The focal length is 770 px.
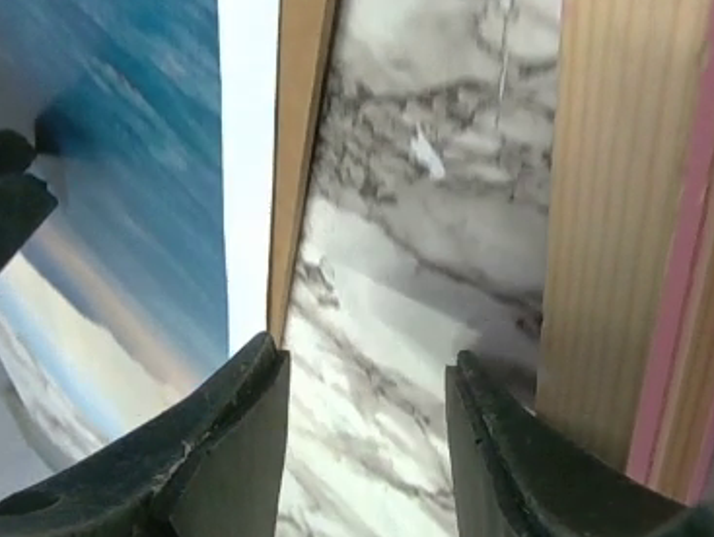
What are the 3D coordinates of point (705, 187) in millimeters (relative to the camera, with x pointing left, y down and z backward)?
(-40, -9, -85)

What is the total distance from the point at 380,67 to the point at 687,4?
0.06 m

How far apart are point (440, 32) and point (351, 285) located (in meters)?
0.07

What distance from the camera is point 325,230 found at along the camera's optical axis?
0.541ft

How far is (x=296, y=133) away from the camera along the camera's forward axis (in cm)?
14.7

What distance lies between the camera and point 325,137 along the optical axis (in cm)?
14.8

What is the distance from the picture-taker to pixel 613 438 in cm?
11.2

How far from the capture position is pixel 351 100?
13.7 centimetres

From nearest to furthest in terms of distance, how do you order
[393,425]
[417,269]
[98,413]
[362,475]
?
[417,269]
[393,425]
[362,475]
[98,413]

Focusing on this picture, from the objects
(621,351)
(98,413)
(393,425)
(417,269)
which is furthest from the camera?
(98,413)

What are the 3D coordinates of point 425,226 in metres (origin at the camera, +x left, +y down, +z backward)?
(-0.013, -0.008, -0.139)

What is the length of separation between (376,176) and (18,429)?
26.53 inches

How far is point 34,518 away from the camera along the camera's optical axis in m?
0.07

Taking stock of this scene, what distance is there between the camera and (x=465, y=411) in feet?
0.35

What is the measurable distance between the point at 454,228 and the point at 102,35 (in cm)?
10.6

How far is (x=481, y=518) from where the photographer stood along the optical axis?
0.09 metres

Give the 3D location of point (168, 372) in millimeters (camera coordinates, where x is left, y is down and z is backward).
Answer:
(69, 38, -283)

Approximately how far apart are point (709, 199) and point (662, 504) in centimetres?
3.7

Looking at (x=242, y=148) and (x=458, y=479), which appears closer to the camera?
(x=458, y=479)

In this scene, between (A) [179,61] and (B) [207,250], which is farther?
(B) [207,250]

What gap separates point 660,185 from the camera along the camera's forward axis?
87 mm

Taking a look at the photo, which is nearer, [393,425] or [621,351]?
[621,351]
